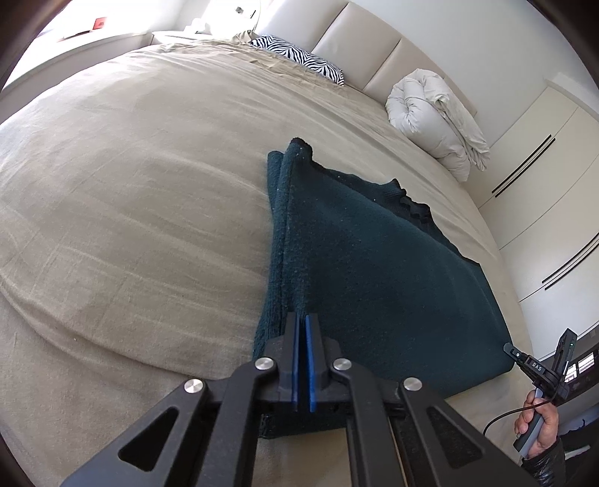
the point at (236,200) camera range ... 7.0 in
spatial distance the point at (225,172) to the point at (236,200) ... 1.4 in
range to the point at (459,245) ... 17.7 in
depth reading for the point at (244,257) ... 6.0 in
the point at (306,452) depth (from camera) ... 3.9 in
the point at (225,172) camera range ... 7.4 in
nearest to cam (the point at (478,373)|the point at (340,241)) ... the point at (340,241)
